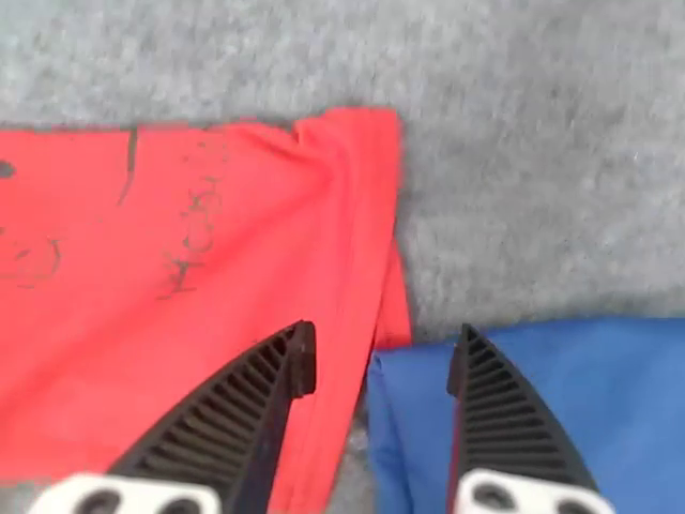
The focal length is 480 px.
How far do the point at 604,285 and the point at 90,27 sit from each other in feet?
0.80

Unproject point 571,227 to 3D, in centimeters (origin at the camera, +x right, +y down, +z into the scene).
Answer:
(9.8, -1.3, 21.8)

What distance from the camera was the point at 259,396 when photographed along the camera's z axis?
0.10 metres

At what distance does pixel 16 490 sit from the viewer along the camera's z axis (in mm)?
211

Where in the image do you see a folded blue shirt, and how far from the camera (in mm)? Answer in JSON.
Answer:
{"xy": [577, 386], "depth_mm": 204}

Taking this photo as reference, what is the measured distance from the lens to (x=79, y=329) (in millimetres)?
182

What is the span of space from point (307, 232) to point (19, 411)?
13.1cm

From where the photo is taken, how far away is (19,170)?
19.1cm

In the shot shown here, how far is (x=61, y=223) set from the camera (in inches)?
7.00

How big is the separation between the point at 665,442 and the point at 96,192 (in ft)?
0.82

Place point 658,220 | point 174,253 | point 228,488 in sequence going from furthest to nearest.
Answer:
point 658,220 > point 174,253 > point 228,488

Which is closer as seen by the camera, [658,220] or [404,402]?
[404,402]

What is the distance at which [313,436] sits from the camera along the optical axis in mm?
213

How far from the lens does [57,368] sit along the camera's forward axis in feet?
0.60

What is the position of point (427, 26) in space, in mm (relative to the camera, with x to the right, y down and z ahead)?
(31, -96, 201)

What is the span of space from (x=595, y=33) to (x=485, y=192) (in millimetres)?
83

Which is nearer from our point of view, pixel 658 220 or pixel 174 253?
pixel 174 253

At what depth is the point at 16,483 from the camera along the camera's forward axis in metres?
0.21
